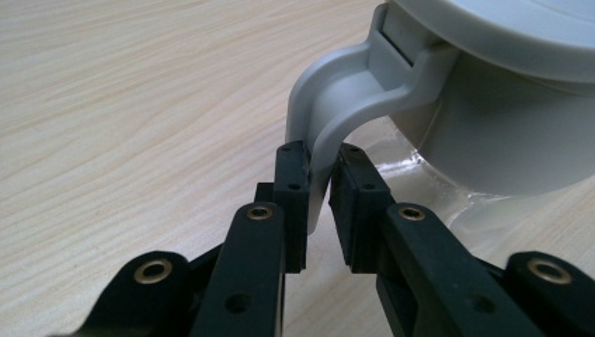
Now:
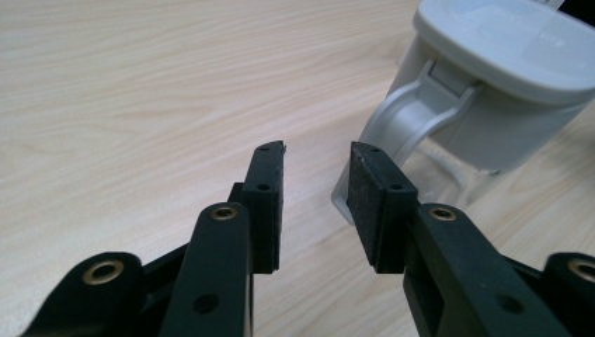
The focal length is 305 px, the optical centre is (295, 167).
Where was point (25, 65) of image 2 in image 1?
[48, 199]
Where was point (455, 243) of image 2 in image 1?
on the gripper
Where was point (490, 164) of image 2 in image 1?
moved
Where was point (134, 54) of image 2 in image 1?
[190, 149]
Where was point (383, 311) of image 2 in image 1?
out of view
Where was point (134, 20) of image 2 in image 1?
[181, 83]
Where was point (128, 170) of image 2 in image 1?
out of view
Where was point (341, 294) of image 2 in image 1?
out of view
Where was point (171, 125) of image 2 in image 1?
hidden
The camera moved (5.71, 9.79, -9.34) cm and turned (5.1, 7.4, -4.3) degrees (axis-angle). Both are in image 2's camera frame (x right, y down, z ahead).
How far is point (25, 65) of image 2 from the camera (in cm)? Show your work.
Same point in image 1: (48, 199)
Lens distortion: small
With the camera's turn undone = (48, 199) rotated by (-5.1, -7.4, 4.3) degrees = (-32, 210)
Disparity in y = 210 - 65 = 145 px
Pixels from centre = 210 - 167 = 43 px
Depth = (focal length · move down - pixels from centre · move ahead) / disparity = (305 · 9.79 - 43 · (-9.34)) / 145 = (2985.95 - (-401.62)) / 145 = 3387.57 / 145 = 23.4 cm
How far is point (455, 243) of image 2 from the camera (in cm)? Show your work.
Same point in image 1: it moves with the camera, so can't triangulate
Estimated depth ≈ 6.4 cm
